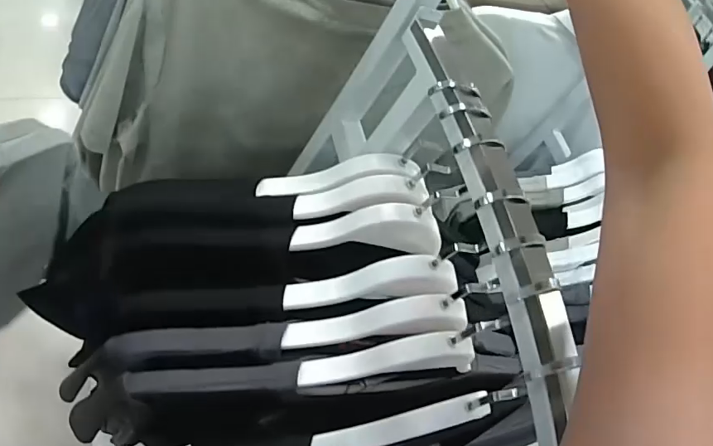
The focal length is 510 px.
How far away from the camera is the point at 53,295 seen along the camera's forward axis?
18.91 inches

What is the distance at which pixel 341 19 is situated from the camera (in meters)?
0.459

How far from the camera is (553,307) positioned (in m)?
0.303

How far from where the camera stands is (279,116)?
0.571 meters

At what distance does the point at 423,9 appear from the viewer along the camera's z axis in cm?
40.3

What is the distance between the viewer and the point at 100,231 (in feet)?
1.415

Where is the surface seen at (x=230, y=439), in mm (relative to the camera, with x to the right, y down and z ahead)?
(-150, 298, 639)

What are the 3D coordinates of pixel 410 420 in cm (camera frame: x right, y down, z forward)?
(4.7, 14.1, 35.2)

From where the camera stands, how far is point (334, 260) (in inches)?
17.44

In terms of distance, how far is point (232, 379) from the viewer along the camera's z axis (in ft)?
1.242

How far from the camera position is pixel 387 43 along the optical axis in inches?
17.68

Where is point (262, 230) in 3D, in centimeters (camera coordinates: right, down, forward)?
(-8.1, 0.6, 43.5)
